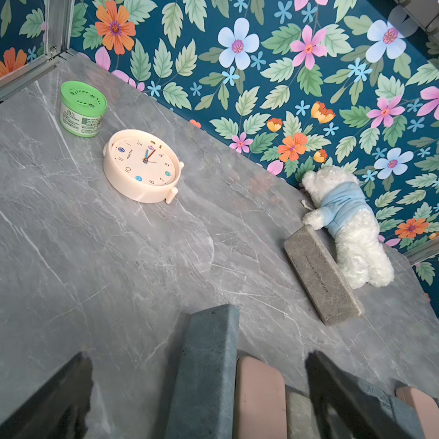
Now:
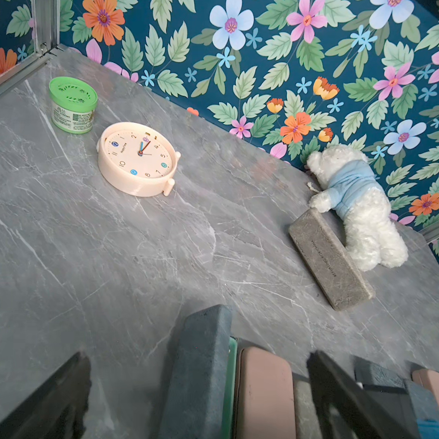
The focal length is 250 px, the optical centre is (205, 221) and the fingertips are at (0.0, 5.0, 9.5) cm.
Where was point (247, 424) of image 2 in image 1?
[243, 431]
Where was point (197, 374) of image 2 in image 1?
[207, 371]
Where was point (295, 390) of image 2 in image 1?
[288, 400]
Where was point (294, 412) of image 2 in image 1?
[286, 422]
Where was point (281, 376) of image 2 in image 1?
[274, 385]
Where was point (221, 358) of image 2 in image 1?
[231, 356]
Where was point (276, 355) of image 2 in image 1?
[269, 365]
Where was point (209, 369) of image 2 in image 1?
[221, 366]
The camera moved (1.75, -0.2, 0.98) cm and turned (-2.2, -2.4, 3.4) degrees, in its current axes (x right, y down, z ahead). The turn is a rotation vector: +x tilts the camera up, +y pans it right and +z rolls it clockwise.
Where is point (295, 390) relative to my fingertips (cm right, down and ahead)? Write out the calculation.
Match in image 1: (288, 400)
Lens distortion: small, but non-square pixels can throw off triangulation
Depth: about 29.6 cm
Right of the camera: about 10.8 cm
Down from the camera: about 18.7 cm
From the fingertips = (right, down, depth) - fingertips = (10.8, 18.7, 29.6) - (0.0, 5.0, 9.5) = (10.8, 13.7, 20.1) cm
Between the fingers? no
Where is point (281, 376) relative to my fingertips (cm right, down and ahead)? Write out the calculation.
Match in image 1: (274, 385)
Lens distortion: small
Without the rotation = (274, 385) rotated by (2.2, 2.4, -3.4) degrees = (293, 369)
Parallax in x = 293 - 281 = 12 px
Pixels from centre = 293 - 205 = 88 px
Depth = (focal length * move right - pixels from centre * move ahead) / parallax = (250 * 1.75 - 88 * 0.98) / 12 = (437.5 - 86.24) / 12 = 351.26 / 12 = 29.3 cm
Right of the camera: about 9.0 cm
Down from the camera: about 17.0 cm
From the fingertips = (right, down, depth) - fingertips = (9.0, 17.0, 29.3) - (0.0, 5.0, 9.5) = (9.0, 12.0, 19.8) cm
Between the fingers? no
